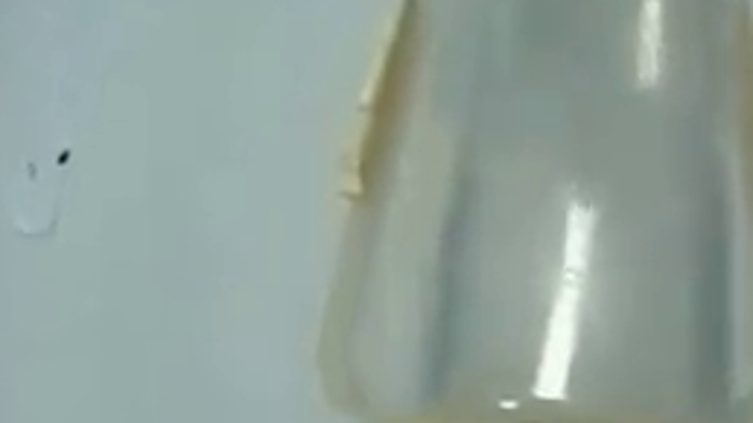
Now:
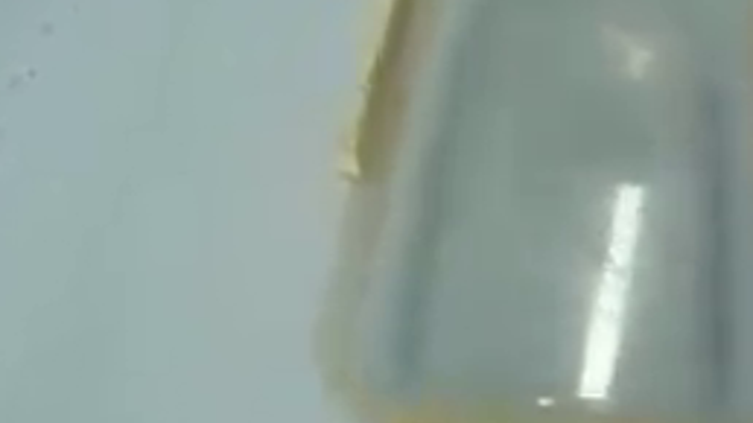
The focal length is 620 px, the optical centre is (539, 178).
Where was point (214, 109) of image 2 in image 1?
[314, 5]
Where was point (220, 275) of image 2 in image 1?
[326, 113]
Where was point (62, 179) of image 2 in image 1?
[178, 70]
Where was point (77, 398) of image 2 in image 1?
[193, 224]
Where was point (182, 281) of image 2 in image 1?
[293, 121]
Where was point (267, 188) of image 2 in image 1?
[363, 51]
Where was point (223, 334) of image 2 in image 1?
[329, 152]
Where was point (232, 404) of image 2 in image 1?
[336, 200]
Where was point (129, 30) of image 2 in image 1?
out of view
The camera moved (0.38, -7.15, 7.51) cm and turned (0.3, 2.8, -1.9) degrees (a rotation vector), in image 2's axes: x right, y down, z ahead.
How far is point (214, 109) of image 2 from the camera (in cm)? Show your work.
In image 1: (314, 5)
Lens distortion: too large to triangulate
Depth by eye ≈ 24.9 cm
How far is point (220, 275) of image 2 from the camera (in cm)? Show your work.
In image 1: (326, 113)
Lens distortion: too large to triangulate
Depth by eye ≈ 21.2 cm
